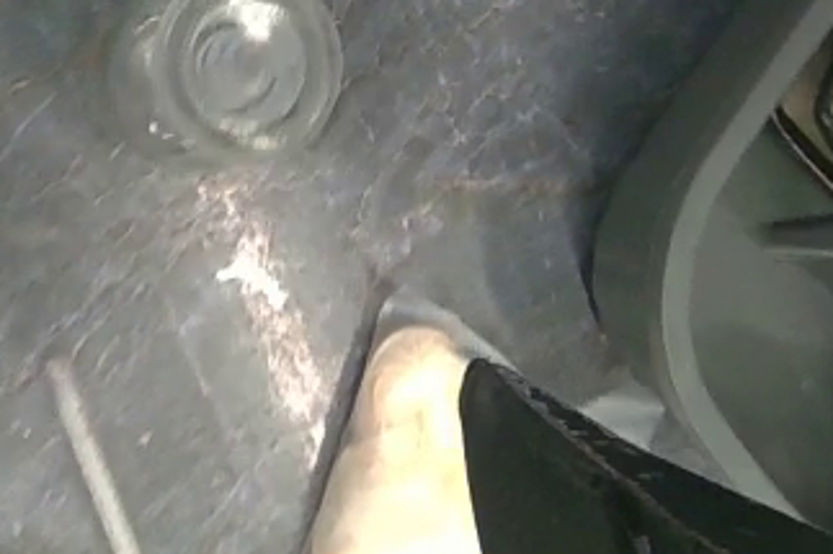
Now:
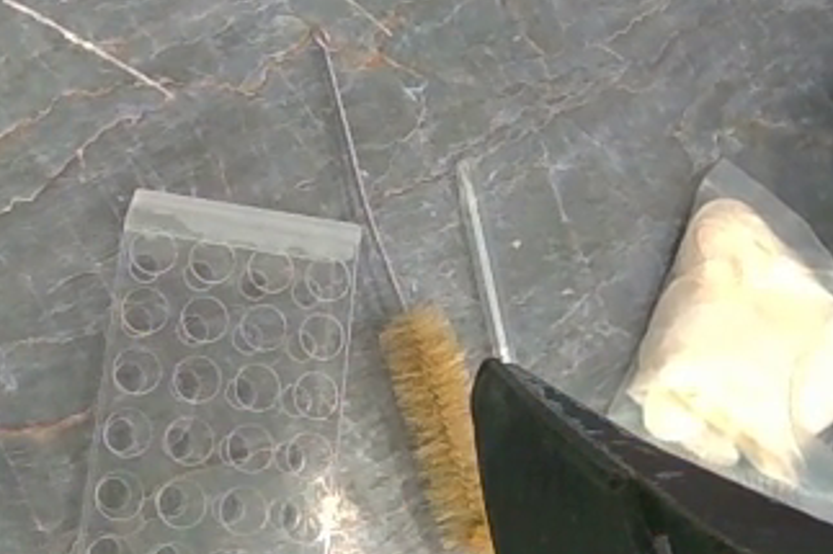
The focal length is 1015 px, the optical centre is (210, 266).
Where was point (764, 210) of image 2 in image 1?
[457, 339]
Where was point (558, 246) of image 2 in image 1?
[200, 427]
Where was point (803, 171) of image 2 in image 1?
[523, 237]
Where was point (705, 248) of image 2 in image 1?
[382, 409]
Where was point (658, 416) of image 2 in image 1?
out of view
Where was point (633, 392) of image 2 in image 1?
out of view
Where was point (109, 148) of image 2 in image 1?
out of view
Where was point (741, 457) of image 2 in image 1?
out of view
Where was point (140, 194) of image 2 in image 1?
out of view
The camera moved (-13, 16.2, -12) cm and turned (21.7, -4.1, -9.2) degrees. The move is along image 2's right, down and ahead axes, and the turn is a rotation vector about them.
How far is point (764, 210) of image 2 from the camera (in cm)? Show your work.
Match in image 1: (457, 339)
Lens distortion: small
With the camera's turn undone = (457, 339) rotated by (-21.7, 4.1, 9.2) degrees = (519, 815)
Shift in y = 815 - 210 = 605 px
Pixels from centre = 815 - 266 = 549 px
Depth = (focal length * move down - pixels from centre * move ahead) / shift = (1015 * 16.2 - 549 * (-12)) / 605 = (16443 - (-6588)) / 605 = 23031 / 605 = 38.1 cm
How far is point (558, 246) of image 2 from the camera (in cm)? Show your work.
Match in image 1: (200, 427)
Lens distortion: small
With the camera's turn undone = (200, 427) rotated by (-21.7, 4.1, 9.2) degrees = (213, 869)
Shift in y = 869 - 246 = 623 px
Pixels from centre = 869 - 266 = 603 px
Depth = (focal length * move down - pixels from centre * move ahead) / shift = (1015 * 16.2 - 603 * (-12)) / 623 = (16443 - (-7236)) / 623 = 23679 / 623 = 38.0 cm
